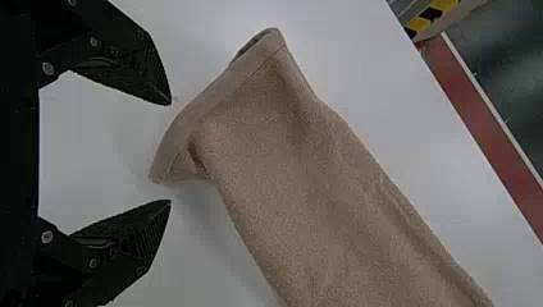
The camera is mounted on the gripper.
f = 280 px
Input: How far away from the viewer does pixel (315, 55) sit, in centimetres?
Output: 37.3 cm
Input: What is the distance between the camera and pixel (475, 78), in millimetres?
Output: 2600 mm
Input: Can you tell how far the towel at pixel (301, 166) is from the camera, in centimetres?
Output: 28.6 cm
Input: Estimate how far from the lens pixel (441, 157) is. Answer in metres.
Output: 0.421 m
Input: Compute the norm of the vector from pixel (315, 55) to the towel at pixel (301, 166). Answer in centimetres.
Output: 17.2 cm
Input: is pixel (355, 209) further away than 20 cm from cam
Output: yes
